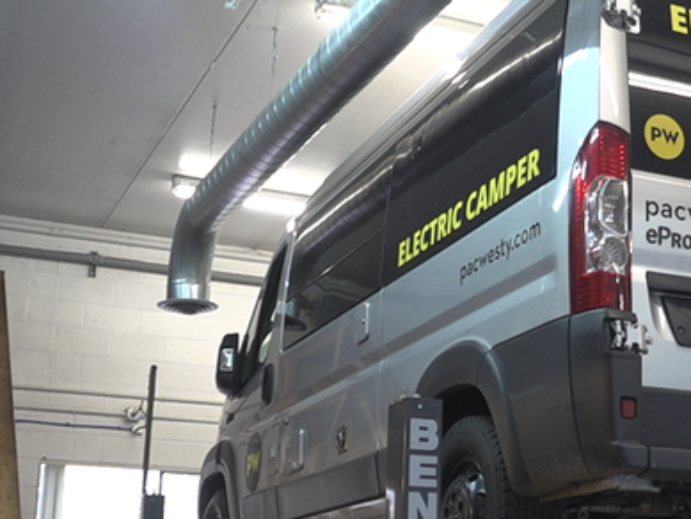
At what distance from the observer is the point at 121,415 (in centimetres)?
1440

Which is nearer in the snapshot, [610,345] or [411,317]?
[610,345]

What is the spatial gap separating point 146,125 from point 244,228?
2943 millimetres

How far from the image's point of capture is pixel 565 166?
141 inches

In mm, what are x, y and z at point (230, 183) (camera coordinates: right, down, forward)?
(-945, -624, 10586)

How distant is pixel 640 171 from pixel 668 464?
0.87 meters

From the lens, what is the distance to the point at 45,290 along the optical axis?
576 inches

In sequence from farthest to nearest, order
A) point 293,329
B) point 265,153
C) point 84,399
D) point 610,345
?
point 84,399, point 265,153, point 293,329, point 610,345

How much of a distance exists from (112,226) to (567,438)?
39.5 ft

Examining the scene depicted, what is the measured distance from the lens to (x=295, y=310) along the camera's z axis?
6.43 meters

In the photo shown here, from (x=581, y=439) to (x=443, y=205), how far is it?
141 cm

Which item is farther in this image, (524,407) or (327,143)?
(327,143)

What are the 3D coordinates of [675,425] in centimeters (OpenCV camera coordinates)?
(93, 47, 336)

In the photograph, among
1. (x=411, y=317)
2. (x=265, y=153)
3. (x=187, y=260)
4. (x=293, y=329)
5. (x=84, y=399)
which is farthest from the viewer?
(x=84, y=399)

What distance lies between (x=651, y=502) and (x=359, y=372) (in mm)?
1904

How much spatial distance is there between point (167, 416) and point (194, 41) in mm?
5711

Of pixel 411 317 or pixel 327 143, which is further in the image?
pixel 327 143

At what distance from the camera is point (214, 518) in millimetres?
7824

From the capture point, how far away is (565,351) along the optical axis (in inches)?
135

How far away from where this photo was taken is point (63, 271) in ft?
48.3

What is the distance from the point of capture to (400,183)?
5.07 meters

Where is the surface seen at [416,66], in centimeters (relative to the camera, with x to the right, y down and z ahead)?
(60, -161, 1040)

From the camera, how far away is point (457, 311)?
4.23m
